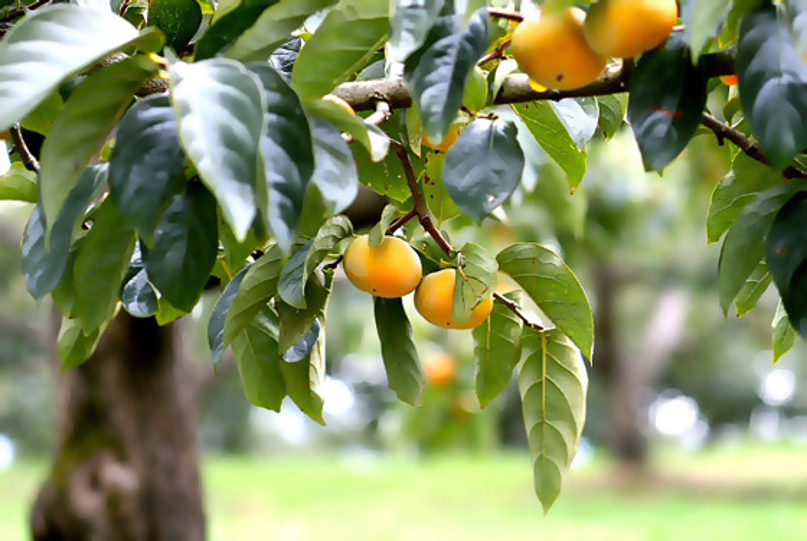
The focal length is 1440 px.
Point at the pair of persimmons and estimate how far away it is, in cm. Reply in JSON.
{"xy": [407, 279], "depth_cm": 117.8}
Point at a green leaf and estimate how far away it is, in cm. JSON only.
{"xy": [283, 157], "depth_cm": 92.3}
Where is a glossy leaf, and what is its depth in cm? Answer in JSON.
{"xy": [552, 407], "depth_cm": 129.9}
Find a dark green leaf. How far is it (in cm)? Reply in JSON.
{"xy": [147, 163], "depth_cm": 95.1}
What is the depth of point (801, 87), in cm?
94.3
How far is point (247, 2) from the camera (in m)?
1.075
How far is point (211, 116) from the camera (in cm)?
87.4
